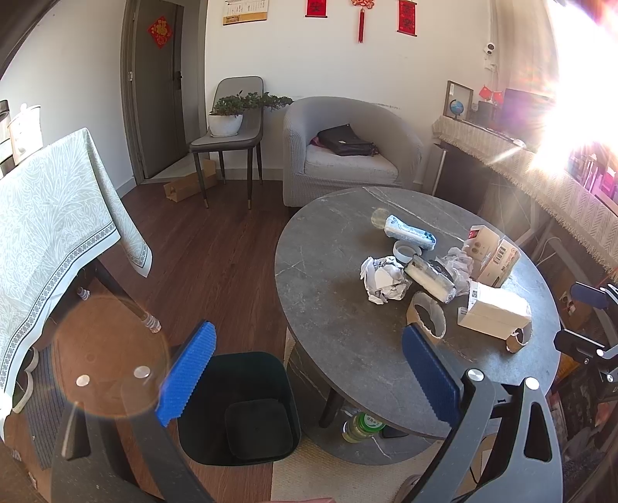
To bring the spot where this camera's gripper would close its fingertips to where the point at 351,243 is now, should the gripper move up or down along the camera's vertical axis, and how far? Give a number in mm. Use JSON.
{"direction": "up", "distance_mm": 52}

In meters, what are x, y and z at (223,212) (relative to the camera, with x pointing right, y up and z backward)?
(-0.518, 0.274, -1.395)

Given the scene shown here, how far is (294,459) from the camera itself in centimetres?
40.3

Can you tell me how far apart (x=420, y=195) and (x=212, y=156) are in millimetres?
1691

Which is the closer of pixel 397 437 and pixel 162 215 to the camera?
pixel 397 437

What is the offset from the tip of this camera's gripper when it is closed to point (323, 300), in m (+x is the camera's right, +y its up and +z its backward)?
(0.017, -0.011, -0.115)

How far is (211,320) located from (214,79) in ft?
5.292

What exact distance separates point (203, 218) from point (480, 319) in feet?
4.692

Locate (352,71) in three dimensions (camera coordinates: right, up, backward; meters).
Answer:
(0.308, 1.254, -1.227)

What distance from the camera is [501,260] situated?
22.9 cm

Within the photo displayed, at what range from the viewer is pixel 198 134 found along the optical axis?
2.453 m

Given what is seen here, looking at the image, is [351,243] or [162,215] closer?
[351,243]

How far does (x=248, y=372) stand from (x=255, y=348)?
0.857 feet

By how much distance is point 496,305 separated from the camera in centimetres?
17.5

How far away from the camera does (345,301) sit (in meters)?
0.245

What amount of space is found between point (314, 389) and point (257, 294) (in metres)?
0.483

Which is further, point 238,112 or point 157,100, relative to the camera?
point 157,100

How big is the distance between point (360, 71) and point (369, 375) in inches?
68.43

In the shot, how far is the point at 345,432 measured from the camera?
388 mm

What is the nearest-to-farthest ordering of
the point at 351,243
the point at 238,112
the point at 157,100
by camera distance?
the point at 351,243, the point at 238,112, the point at 157,100

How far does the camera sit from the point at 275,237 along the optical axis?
47.47 inches

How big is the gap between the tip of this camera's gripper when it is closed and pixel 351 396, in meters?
0.093

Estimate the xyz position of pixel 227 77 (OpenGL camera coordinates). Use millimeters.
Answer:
(-567, 1267, -1268)

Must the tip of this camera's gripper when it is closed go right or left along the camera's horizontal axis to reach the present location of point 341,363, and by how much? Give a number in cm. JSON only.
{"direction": "right", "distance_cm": 3.0}

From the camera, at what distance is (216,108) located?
110.0 centimetres

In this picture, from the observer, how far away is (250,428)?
1.672ft

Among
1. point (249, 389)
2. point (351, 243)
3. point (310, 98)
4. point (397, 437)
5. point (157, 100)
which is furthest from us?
point (157, 100)
